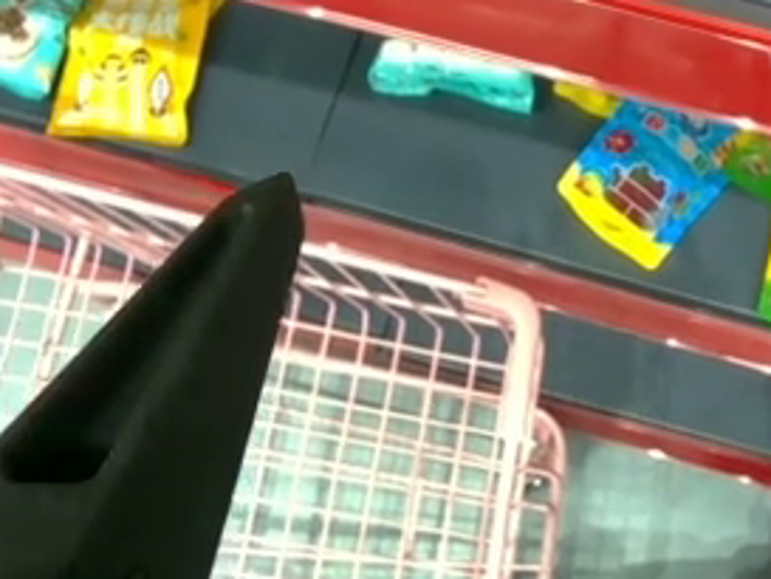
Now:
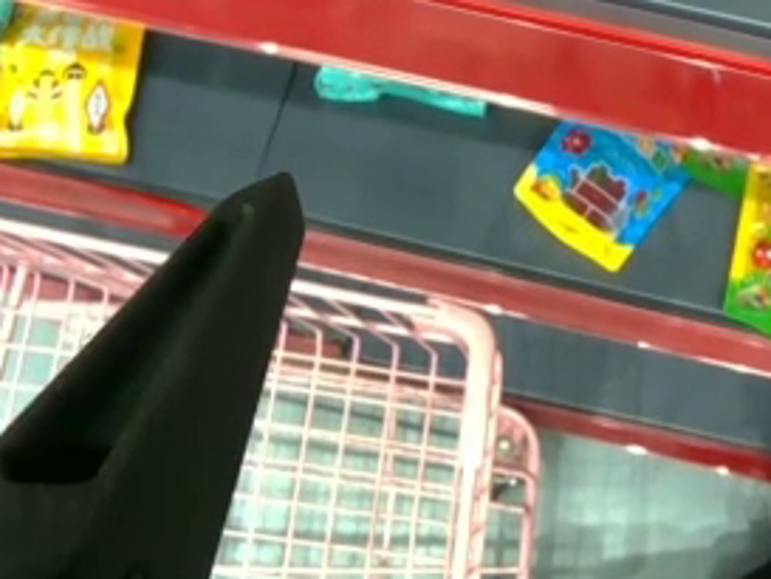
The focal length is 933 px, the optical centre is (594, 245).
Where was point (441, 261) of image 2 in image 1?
[483, 252]
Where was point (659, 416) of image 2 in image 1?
[684, 422]
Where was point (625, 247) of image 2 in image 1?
[663, 246]
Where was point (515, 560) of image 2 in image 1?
[537, 559]
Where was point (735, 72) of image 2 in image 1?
out of view
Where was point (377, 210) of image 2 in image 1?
[423, 200]
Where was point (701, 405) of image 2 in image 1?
[728, 413]
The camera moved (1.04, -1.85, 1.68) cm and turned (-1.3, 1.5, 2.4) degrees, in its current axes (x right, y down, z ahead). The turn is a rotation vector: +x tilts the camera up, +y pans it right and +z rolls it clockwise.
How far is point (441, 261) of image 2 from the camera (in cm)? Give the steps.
In image 1: (483, 252)
Lens distortion: small
Corrected for the turn = (483, 252) rotated by (1.3, -1.5, -2.4) degrees = (458, 236)
Disparity in y = 236 - 261 = -25 px
Pixels from centre = 236 - 245 = -9 px
Depth = (focal length × move down - pixels from centre × move ahead) / disparity = (933 × (-1.85) - (-9) × 1.68) / (-25) = (-1726.05 - (-15.12)) / (-25) = -1710.93 / (-25) = 68.4 cm
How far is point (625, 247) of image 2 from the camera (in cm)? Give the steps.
In image 1: (663, 246)
Lens distortion: small
Corrected for the turn = (663, 246) rotated by (1.3, -1.5, -2.4) degrees = (638, 222)
Disparity in y = 222 - 247 = -25 px
Pixels from centre = 222 - 245 = -23 px
Depth = (focal length × move down - pixels from centre × move ahead) / disparity = (933 × (-1.85) - (-23) × 1.68) / (-25) = (-1726.05 - (-38.64)) / (-25) = -1687.41 / (-25) = 67.5 cm
